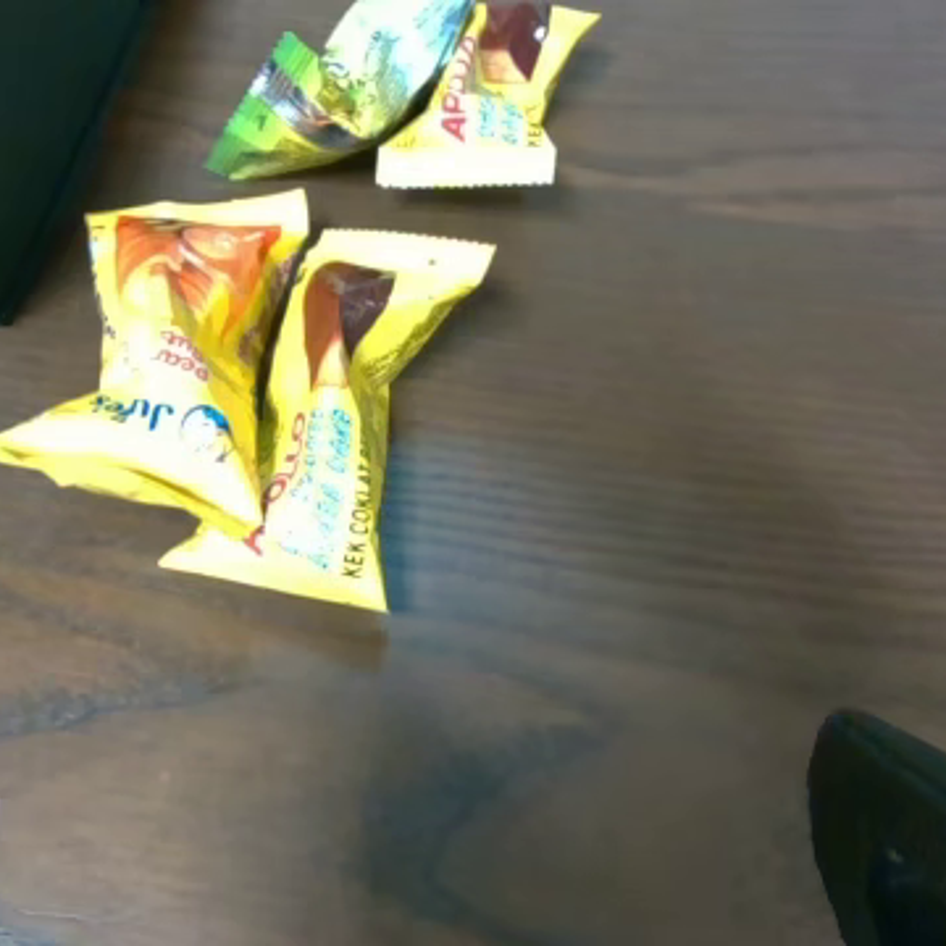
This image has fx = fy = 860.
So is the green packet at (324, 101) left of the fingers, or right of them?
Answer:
left
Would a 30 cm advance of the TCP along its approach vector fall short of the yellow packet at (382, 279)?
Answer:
no
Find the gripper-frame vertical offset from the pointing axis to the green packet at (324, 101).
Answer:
up 66 mm
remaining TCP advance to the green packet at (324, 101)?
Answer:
208 mm
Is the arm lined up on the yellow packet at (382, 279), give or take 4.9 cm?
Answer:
yes
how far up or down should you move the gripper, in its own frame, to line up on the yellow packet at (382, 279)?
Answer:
up 24 mm
